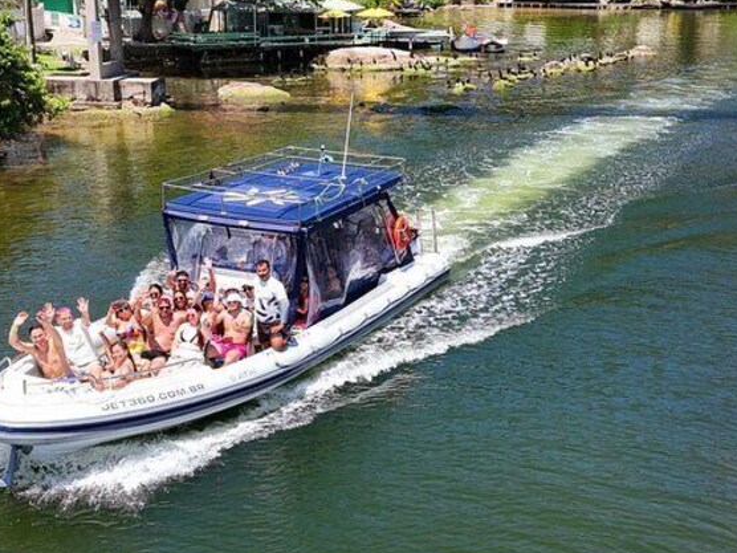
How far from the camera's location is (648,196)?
96.9 ft

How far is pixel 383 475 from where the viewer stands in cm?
1511

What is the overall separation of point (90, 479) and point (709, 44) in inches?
2579

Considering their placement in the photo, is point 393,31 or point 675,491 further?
point 393,31

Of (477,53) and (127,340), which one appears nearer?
(127,340)

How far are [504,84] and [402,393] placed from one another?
3698 centimetres

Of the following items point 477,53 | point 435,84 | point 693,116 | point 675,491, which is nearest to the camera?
point 675,491

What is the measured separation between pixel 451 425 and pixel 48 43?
1897 inches

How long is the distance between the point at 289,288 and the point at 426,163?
1709cm

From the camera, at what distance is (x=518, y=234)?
84.8 feet

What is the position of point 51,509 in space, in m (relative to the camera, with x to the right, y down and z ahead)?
(-4.63, 3.40, 14.23)

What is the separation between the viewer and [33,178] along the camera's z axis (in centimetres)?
3219

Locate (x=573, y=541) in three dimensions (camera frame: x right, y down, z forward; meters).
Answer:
(2.83, 3.66, 13.58)

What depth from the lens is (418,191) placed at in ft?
98.4

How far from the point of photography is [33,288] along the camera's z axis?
22.2 meters

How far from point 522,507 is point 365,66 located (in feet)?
153

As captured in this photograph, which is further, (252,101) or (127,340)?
(252,101)

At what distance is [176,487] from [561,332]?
352 inches

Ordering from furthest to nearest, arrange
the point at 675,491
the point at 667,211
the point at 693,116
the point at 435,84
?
1. the point at 435,84
2. the point at 693,116
3. the point at 667,211
4. the point at 675,491

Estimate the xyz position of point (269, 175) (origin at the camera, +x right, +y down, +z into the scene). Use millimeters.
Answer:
(-2115, -2158, 20669)

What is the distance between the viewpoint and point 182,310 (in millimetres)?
16553

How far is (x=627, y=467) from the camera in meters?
15.2

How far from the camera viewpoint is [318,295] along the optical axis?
59.9 ft
